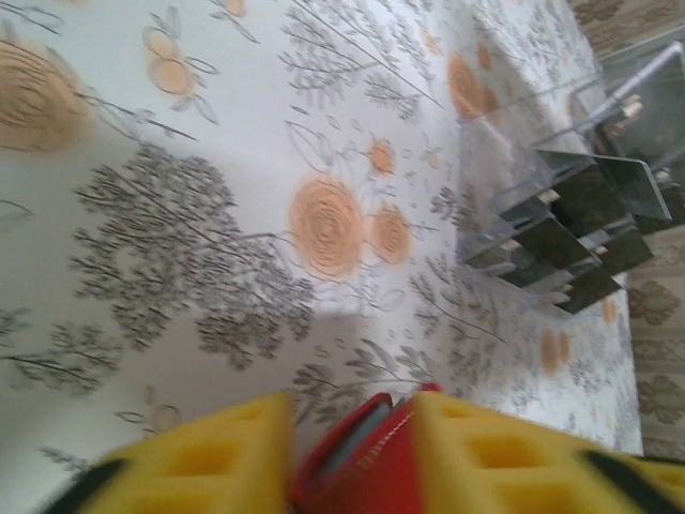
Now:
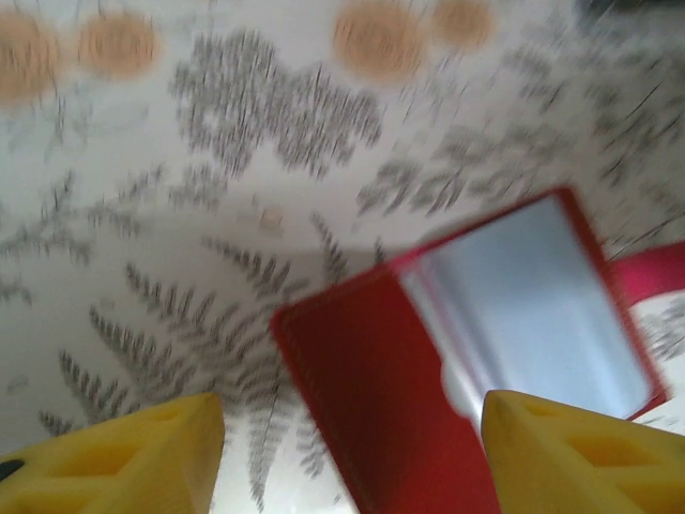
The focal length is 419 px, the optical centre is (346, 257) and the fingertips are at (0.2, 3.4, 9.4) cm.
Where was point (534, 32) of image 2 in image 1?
[429, 265]
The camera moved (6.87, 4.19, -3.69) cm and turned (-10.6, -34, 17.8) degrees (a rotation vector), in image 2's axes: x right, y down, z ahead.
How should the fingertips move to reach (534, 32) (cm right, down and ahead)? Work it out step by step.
Same point in image 1: (429, 265)
Lens distortion: small
With the camera's turn undone = (429, 265) rotated by (10.6, 34, -17.8) degrees = (752, 86)
Parallax in x = 752 - 534 = 218 px
Pixels from centre = 752 - 346 = 406 px
Depth = (focal length × move right - pixels from centre × move ahead) / parallax = (419 × 6.87 - 406 × (-3.69)) / 218 = (2878.53 - (-1498.14)) / 218 = 4376.67 / 218 = 20.1 cm
Right of the camera ≈ 9.2 cm
Down from the camera ≈ -11.0 cm
From the fingertips = (right, down, depth) - fingertips = (9.2, -11.0, 20.1) - (0.2, 3.4, 9.4) = (9.0, -14.4, 10.7) cm
Would closing now pinch that exact spot? no
